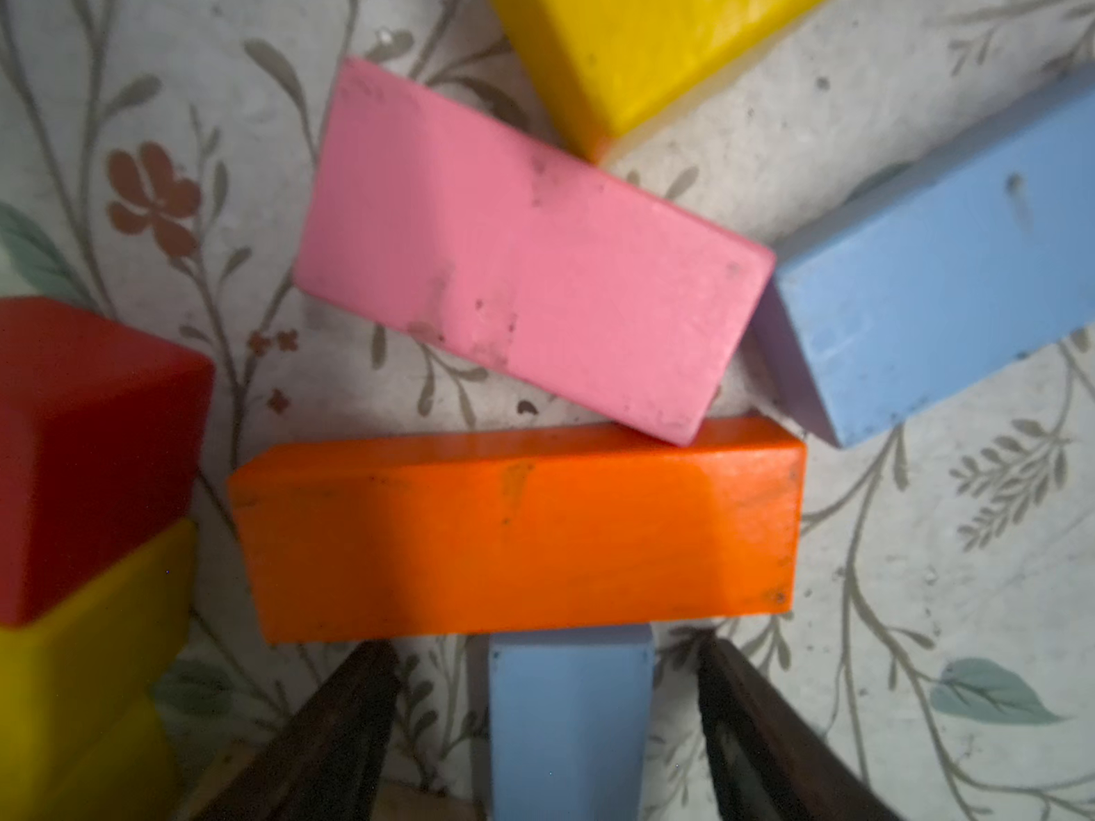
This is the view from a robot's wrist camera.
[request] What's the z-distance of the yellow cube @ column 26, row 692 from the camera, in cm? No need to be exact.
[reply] 6 centimetres
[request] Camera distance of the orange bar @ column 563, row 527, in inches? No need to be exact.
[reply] 3 inches
